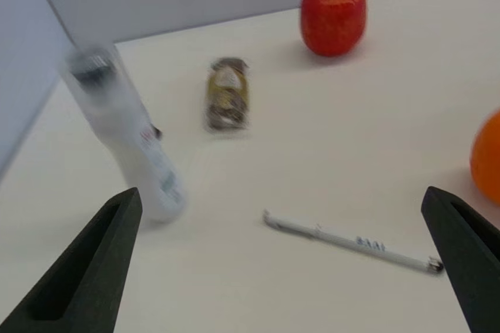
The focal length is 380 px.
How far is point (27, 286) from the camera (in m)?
0.31
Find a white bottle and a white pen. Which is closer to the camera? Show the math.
White bottle: at (94, 74), depth ≈ 23.0 cm
White pen: at (363, 245), depth ≈ 27.2 cm
Compare the depths: 23.0 < 27.2
Closer: white bottle
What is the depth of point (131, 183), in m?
0.30
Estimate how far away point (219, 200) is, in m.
0.34
